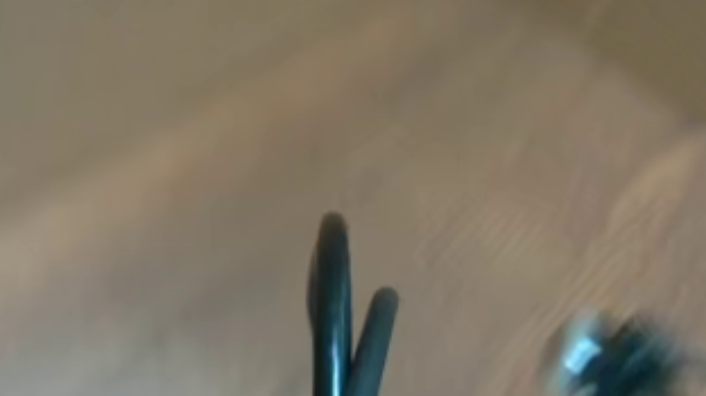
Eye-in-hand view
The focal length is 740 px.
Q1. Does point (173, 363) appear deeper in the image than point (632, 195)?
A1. nope

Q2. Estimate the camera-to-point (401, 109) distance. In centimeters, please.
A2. Around 82.6 centimetres.

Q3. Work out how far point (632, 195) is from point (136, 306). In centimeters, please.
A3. ~55.2 centimetres

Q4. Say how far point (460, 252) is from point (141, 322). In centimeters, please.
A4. Around 30.6 centimetres, point to point.

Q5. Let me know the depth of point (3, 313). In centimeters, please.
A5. Around 55.0 centimetres.

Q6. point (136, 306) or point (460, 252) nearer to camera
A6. Point (136, 306).

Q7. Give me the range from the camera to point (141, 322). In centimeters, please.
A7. It's 57.5 centimetres away.

